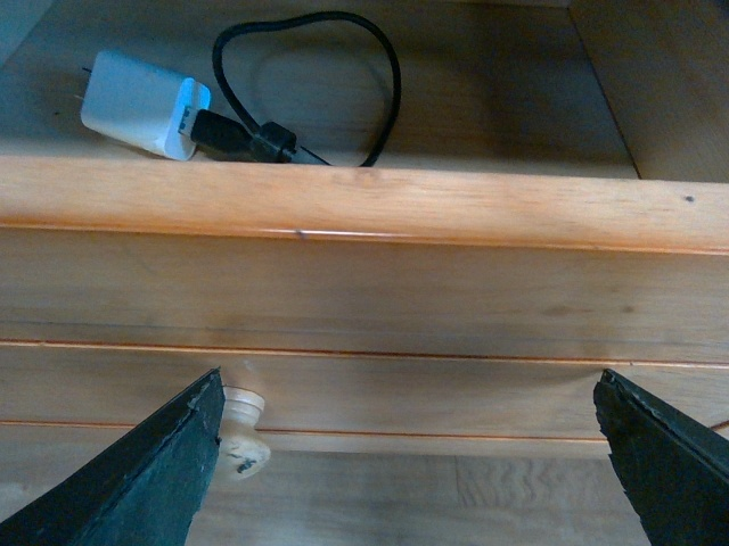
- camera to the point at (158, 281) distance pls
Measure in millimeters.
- 77 mm
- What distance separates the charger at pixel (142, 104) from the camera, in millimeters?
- 204 mm
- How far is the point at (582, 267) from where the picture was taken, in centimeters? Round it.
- 7 cm
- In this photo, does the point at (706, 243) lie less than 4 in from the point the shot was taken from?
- yes
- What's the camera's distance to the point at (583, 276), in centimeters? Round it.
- 7 cm
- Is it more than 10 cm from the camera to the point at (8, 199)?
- no
